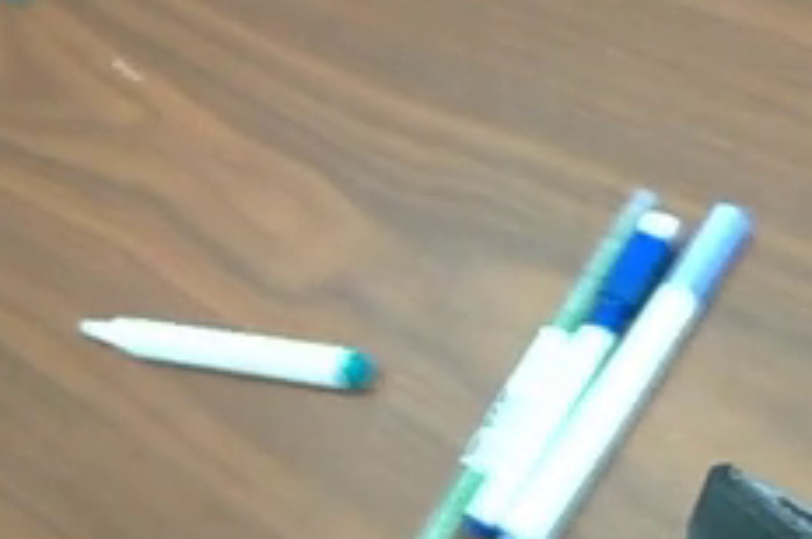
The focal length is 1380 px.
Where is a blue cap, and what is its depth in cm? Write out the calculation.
Pixel: (631, 274)
Opposite edges: (602, 322), (672, 217)
Span in pixels = √((672 − 602)² + (322 − 217)²) = 126 px
True span ≈ 3.8 cm
Distance from the camera = focal length × true span ÷ span in pixels = 1380 × 3.8 ÷ 126 = 41.6 cm
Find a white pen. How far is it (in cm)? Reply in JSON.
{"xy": [631, 372], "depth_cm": 40.0}
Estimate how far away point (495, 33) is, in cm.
47.3
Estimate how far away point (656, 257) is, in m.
0.405
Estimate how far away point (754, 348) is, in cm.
39.5
